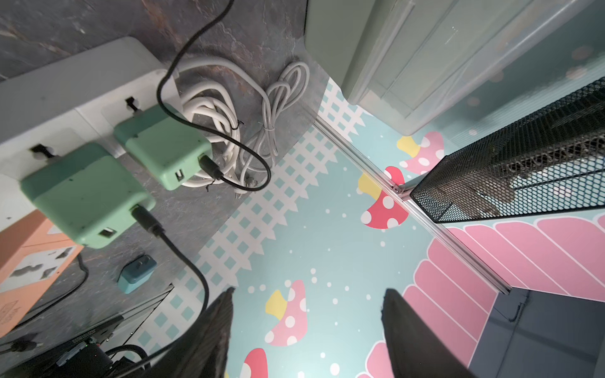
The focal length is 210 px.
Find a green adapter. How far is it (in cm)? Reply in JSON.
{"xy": [169, 147], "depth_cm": 14.0}
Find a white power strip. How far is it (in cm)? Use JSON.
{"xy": [64, 106], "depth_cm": 11.2}
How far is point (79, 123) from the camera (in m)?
0.119
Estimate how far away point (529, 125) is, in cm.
31.0
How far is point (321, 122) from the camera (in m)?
0.841
